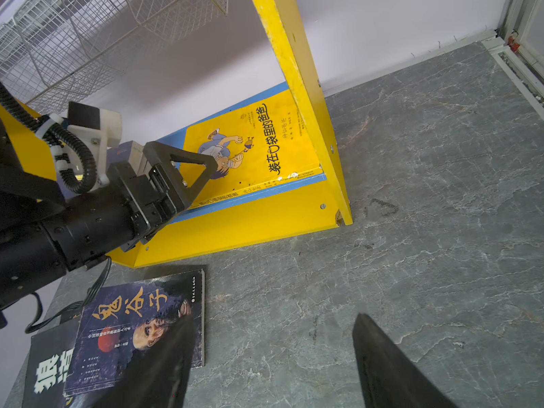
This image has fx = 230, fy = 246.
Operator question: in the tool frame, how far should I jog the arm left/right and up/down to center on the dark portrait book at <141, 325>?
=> left by 225 mm, down by 278 mm
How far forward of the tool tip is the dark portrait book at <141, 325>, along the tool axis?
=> roughly 201 mm
